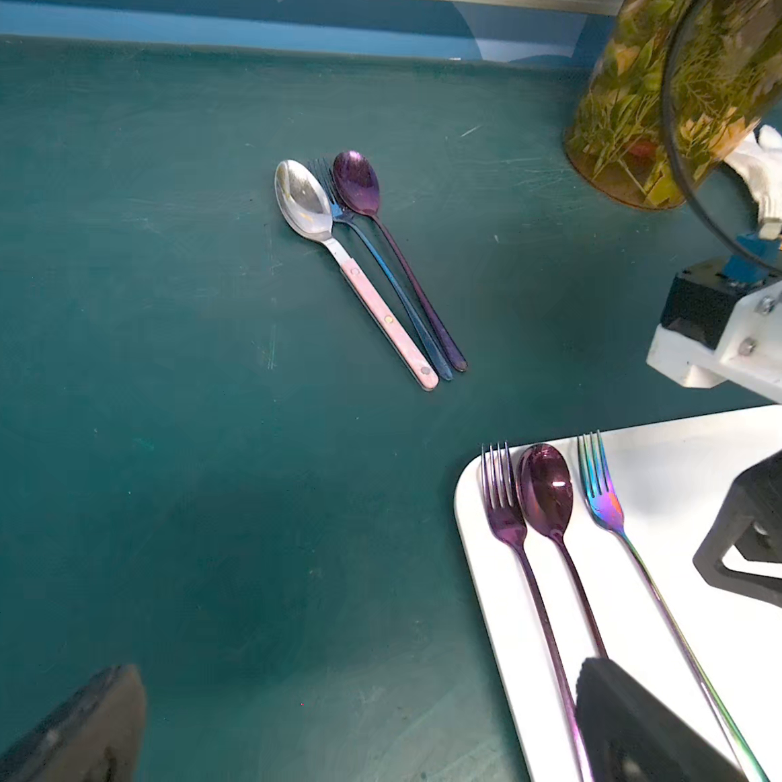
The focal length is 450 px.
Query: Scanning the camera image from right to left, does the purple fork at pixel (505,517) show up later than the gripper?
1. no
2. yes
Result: 1
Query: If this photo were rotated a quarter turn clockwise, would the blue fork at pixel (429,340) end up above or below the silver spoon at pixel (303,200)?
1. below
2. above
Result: 1
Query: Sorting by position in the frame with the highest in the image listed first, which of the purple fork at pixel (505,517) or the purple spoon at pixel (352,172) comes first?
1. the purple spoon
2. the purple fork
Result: 1
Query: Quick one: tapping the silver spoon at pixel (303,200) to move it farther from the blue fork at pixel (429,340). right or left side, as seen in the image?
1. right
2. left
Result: 1
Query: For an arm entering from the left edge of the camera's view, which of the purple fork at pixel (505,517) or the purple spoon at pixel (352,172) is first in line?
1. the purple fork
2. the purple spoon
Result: 2
